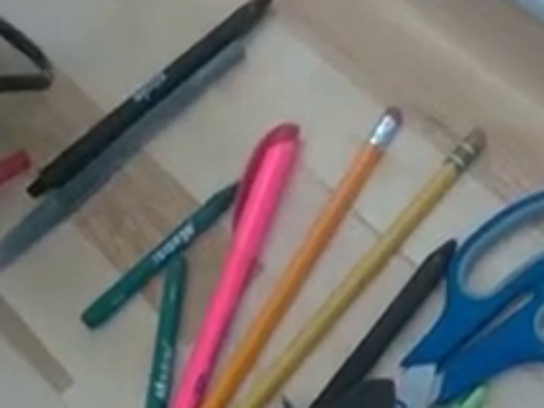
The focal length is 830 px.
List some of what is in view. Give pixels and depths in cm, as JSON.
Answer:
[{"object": "scissors", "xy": [527, 304], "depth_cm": 31.0}]

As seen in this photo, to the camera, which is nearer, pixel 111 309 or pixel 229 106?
pixel 111 309

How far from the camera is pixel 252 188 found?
36.7cm

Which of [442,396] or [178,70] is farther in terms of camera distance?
[178,70]

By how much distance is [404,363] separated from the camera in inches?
12.52

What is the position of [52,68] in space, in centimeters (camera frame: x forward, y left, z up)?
(44.0, 10.5, 6.6)

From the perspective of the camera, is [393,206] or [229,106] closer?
[393,206]

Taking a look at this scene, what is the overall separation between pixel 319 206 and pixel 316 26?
94mm

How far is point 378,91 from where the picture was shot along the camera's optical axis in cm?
37.9

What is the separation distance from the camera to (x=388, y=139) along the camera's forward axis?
0.366m

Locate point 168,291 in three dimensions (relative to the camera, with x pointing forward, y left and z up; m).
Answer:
(0.363, 0.042, -0.038)

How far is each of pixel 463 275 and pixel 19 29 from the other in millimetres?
267

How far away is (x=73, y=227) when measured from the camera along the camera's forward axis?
0.397 meters

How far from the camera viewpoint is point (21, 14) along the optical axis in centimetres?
46.1

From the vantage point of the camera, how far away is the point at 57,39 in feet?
1.466

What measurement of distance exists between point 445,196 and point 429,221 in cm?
1.3

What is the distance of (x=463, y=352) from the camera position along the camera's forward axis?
311mm

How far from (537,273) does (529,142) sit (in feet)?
0.209
